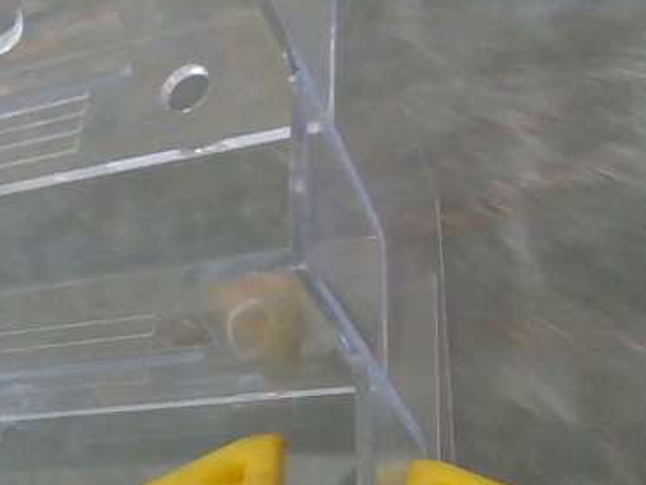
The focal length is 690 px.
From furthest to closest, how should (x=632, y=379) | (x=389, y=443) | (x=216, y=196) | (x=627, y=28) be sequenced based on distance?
(x=216, y=196), (x=627, y=28), (x=632, y=379), (x=389, y=443)

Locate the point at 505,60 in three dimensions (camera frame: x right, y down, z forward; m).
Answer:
(0.042, -0.042, 0.155)

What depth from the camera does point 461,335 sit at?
13.8cm

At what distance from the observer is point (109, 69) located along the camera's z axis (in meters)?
0.196

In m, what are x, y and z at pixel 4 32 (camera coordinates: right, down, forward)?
(-0.101, -0.066, 0.219)

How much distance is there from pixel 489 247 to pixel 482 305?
0.012 metres

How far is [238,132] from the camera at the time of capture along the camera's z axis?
17.2cm

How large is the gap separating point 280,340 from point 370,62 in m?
0.070

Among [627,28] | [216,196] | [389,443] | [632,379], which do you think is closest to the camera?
[389,443]

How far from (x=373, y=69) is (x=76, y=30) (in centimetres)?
9.9

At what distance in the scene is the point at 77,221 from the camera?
0.578 feet

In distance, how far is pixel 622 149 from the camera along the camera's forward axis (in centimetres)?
13.9

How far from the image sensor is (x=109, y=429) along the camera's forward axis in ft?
0.504

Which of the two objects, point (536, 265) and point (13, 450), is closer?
point (536, 265)

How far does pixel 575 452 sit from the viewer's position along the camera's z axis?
12.4 cm

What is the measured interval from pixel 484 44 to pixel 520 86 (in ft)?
0.049

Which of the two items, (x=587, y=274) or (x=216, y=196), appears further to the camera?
(x=216, y=196)

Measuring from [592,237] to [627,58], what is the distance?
0.138 ft

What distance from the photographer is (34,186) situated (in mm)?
181

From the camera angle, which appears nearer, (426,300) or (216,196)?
(426,300)

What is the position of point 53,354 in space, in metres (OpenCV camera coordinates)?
(-0.064, 0.027, 0.167)

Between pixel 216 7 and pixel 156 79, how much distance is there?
2.7 cm

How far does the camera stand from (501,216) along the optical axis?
14.4 cm
